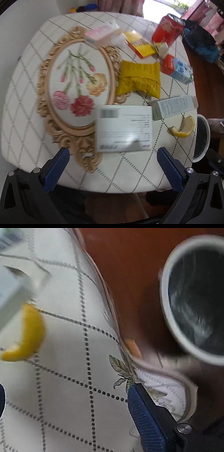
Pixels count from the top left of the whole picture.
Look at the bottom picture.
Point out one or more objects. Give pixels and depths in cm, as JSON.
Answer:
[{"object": "round bin", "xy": [216, 302], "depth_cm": 51.5}, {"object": "yellow peel", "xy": [26, 335], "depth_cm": 17.7}]

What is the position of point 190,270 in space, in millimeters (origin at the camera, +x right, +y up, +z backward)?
(189, 154, -442)

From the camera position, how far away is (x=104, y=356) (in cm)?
19.7

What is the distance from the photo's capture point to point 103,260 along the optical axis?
0.658m

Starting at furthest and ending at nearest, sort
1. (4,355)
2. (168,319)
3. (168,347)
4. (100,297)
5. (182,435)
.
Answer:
(168,347), (168,319), (100,297), (4,355), (182,435)

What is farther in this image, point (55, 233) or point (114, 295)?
point (114, 295)

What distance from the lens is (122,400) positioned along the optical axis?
0.631 ft

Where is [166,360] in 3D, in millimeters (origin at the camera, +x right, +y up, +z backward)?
(166, -61, -612)

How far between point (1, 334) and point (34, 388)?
75mm

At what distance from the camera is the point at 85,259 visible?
227 millimetres

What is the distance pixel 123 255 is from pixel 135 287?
11.9 cm

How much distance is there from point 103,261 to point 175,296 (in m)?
0.269

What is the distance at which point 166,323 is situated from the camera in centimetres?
61.9

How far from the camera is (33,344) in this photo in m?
0.189

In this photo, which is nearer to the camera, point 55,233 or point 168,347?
point 55,233

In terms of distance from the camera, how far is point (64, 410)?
0.198 meters

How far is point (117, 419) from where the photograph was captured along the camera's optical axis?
19.1 cm

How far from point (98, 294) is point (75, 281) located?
2.9cm
